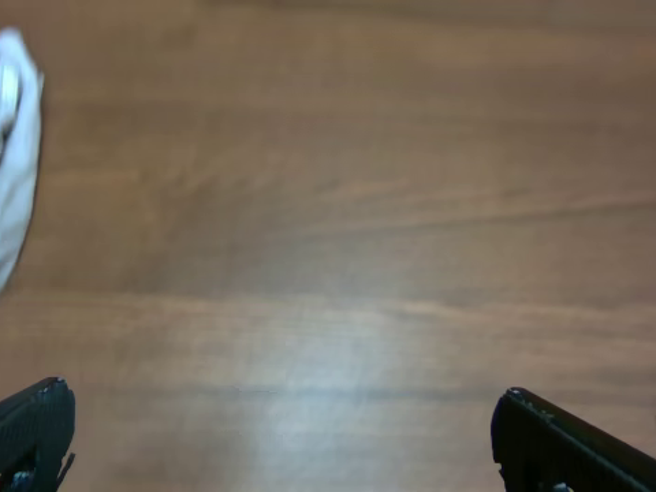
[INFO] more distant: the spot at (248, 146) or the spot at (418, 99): The spot at (418, 99)
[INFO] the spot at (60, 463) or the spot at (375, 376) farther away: The spot at (375, 376)
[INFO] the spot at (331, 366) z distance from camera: 35.3 cm
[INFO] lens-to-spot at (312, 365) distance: 35.1 cm
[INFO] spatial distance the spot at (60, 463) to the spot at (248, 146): 37.4 cm
